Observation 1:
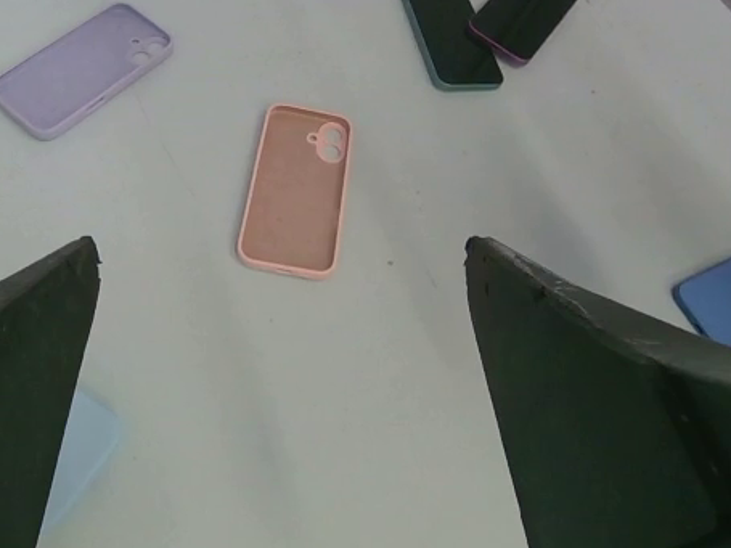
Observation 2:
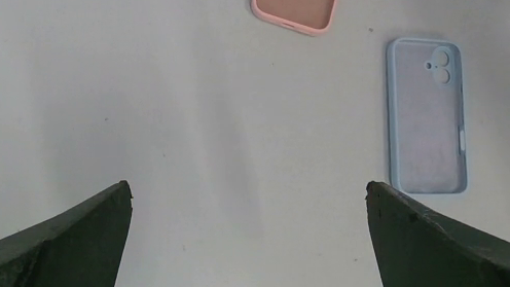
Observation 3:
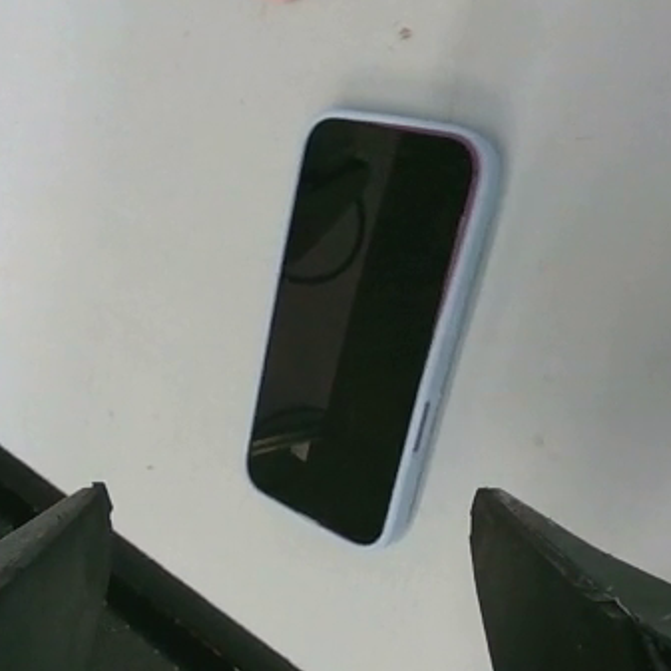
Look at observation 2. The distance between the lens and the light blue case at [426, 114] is 15.3in.
